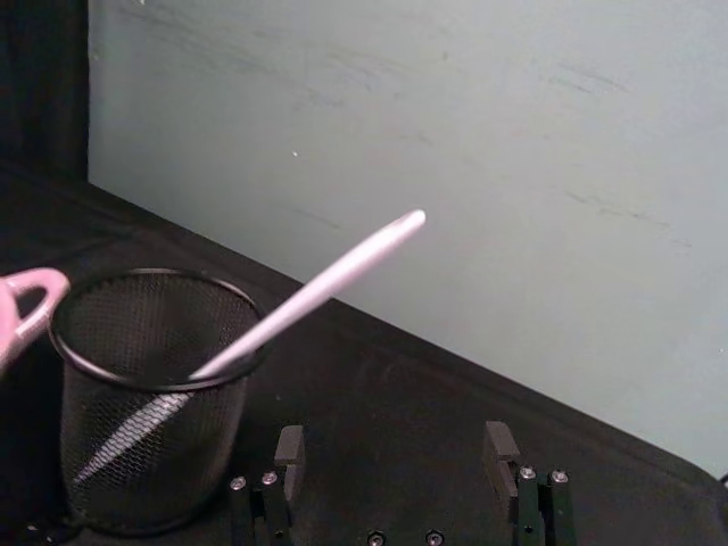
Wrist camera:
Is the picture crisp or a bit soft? A bit soft and grainy.
How far into the scene is the cup seen at (149, 411), counting from the camera? Reply in plain English. The cup seen at (149, 411) sits about 17.4 cm away.
Guess how far the point seen at (324, 288) is from the lens. Reply in plain English. 18.7 cm from the camera.
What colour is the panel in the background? It is a pale grey with a slightly bluish-green tint.
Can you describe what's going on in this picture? A black mesh holder stands on a dark cloth-like surface with a long, pale, slender object leaning out of it. Part of a pink object with a loop shows at the left edge, and a plain greyish wall or panel rises behind. Two dark gripper fingers reach in from the bottom.
distance the spot at pixel (378, 172) and the point seen at (324, 288)
Reply in plain English. Around 54.7 cm.
